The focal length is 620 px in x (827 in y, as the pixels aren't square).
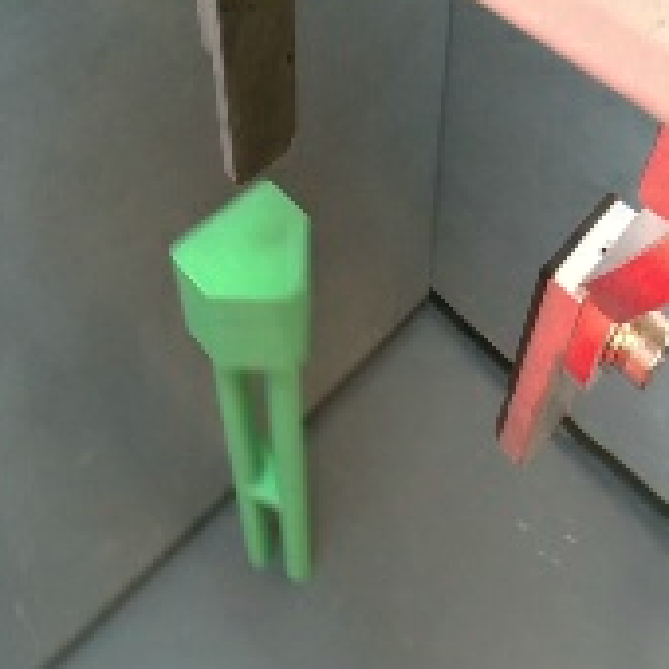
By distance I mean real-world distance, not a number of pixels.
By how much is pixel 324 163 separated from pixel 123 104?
107 millimetres

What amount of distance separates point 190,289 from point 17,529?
139mm

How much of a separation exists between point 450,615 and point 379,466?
0.232 ft

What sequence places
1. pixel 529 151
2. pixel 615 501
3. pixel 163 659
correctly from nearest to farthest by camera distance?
pixel 163 659, pixel 615 501, pixel 529 151

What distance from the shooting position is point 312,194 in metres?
0.34

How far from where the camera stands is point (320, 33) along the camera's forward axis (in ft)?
1.13

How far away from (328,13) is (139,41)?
0.347 feet

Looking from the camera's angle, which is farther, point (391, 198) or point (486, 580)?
point (391, 198)

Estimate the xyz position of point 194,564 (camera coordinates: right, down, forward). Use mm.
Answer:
(-69, 86, 300)

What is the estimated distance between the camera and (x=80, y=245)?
0.28m

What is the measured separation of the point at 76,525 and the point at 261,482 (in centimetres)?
8.8

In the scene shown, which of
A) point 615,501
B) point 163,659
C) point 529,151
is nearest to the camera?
point 163,659

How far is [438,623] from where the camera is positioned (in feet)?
0.93

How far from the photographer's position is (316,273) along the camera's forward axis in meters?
0.34

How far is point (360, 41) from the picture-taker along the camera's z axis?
1.171ft

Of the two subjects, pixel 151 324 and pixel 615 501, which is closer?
pixel 151 324

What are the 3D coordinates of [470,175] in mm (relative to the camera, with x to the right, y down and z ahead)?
(82, -72, 377)

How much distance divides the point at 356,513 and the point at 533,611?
0.09m

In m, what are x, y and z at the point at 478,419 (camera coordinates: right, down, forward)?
(0.081, 0.036, 0.345)

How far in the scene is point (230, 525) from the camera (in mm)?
311

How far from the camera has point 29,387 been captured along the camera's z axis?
0.871 feet

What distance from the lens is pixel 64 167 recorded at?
27.6 cm

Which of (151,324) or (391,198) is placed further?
(391,198)
